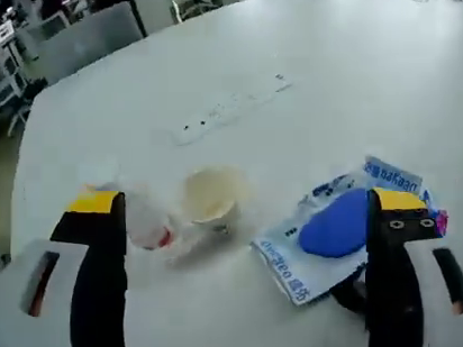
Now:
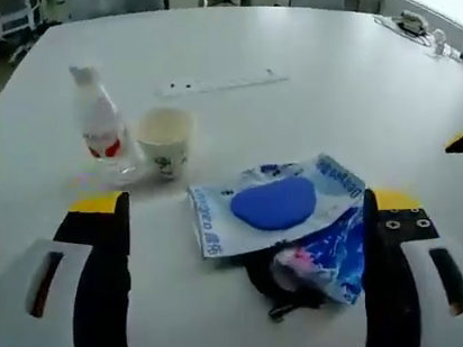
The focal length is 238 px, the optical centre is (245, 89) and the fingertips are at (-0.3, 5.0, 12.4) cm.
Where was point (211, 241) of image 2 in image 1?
[297, 288]
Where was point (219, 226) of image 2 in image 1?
[297, 270]
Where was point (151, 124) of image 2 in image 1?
[194, 196]
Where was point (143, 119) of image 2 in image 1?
[183, 194]
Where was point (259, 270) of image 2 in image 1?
[350, 298]
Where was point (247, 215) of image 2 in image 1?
[318, 247]
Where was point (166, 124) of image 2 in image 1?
[210, 190]
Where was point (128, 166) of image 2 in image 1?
[180, 239]
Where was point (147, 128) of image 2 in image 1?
[190, 200]
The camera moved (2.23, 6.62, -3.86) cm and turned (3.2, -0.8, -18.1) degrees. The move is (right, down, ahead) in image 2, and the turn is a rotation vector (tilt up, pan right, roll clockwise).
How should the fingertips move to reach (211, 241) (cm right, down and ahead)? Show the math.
Match in image 1: (297, 288)
Lens distortion: too large to triangulate
Depth by eye ≈ 20.5 cm
Right of the camera ≈ -3.5 cm
Down from the camera ≈ 15.6 cm
From the fingertips = (right, down, depth) - fingertips = (-3.5, 15.6, 20.5) - (-0.3, 5.0, 12.4) = (-3.2, 10.6, 8.1) cm
If I closed now, would that point be between the fingertips? no
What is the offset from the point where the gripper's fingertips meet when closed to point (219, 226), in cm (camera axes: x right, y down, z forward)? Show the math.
Match in image 1: (297, 270)
Lens distortion: too large to triangulate
Depth by eye ≈ 22.9 cm
Right of the camera ≈ -2.9 cm
Down from the camera ≈ 15.0 cm
From the fingertips = (right, down, depth) - fingertips = (-2.9, 15.0, 22.9) - (-0.3, 5.0, 12.4) = (-2.6, 10.0, 10.5) cm
If I closed now, would that point be between the fingertips? no
